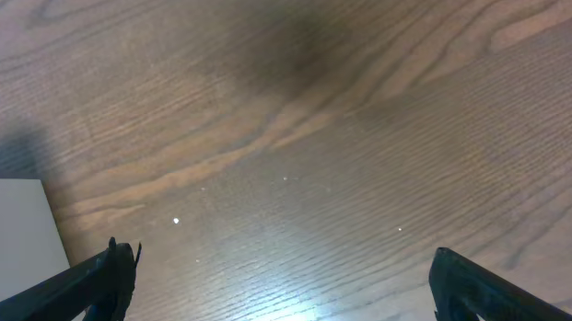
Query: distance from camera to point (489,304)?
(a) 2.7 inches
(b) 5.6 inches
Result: a
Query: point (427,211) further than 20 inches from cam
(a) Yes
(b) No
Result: b
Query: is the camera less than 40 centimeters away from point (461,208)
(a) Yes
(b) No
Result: a
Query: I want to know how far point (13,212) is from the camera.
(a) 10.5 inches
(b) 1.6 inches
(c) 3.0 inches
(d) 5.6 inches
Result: a
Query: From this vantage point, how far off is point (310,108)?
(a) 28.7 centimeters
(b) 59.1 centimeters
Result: a
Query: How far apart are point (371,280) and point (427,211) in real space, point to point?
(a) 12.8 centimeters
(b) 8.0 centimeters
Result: b
